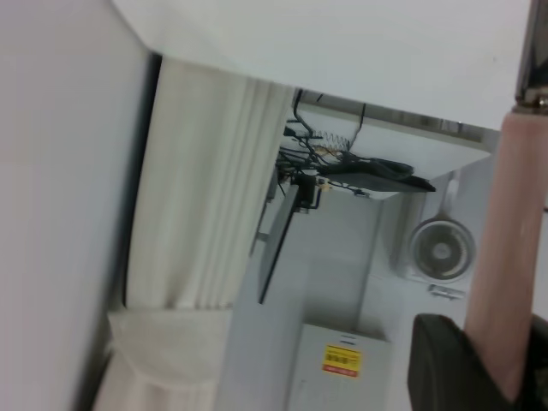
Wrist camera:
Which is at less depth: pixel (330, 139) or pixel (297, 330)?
pixel (330, 139)
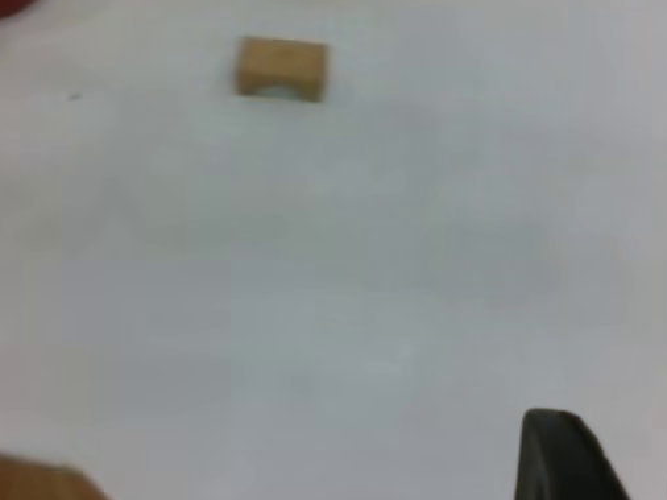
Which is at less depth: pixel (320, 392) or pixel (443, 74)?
pixel (320, 392)
